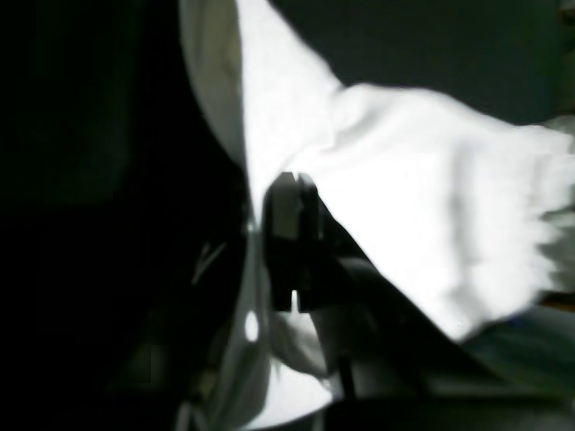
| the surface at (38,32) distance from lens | 3.2 inches |
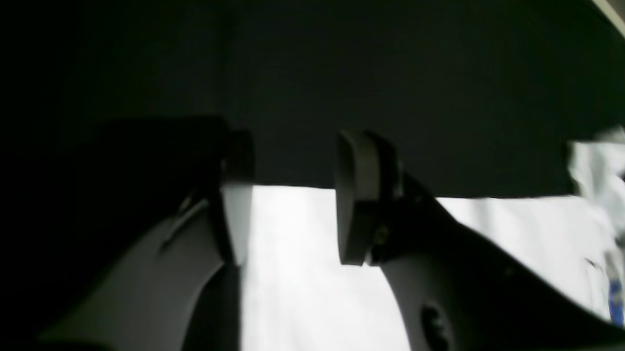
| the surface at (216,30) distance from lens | 6.9 inches |
